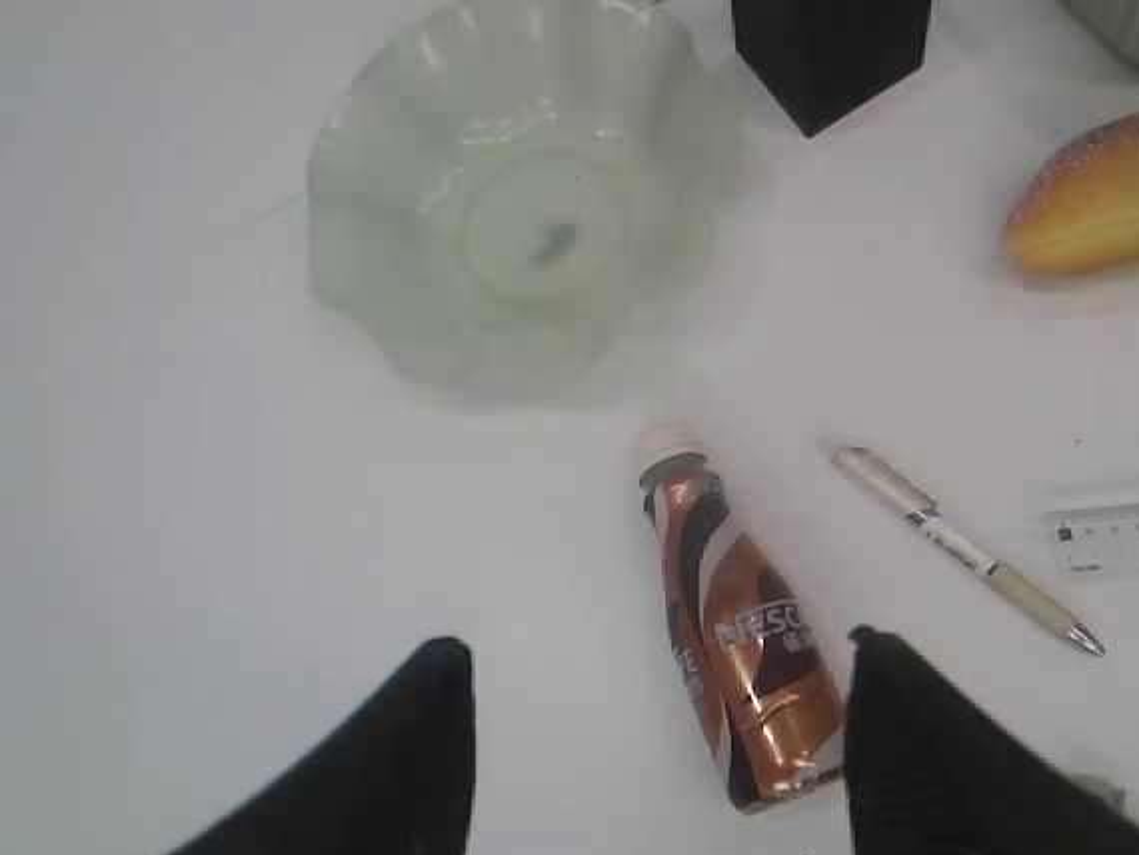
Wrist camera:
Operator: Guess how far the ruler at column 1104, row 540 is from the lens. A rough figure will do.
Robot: Around 43cm
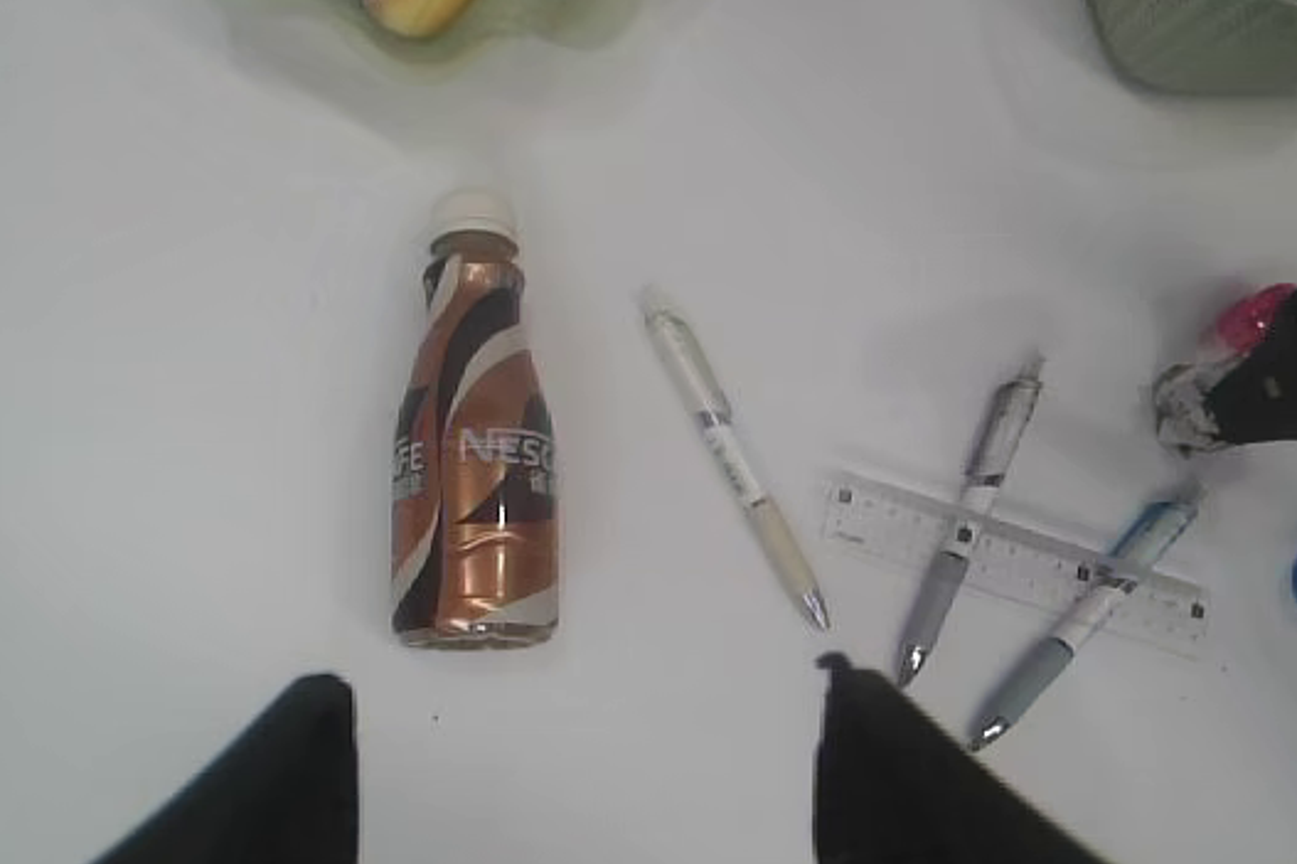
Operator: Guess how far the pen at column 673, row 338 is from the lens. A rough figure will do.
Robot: Around 47cm
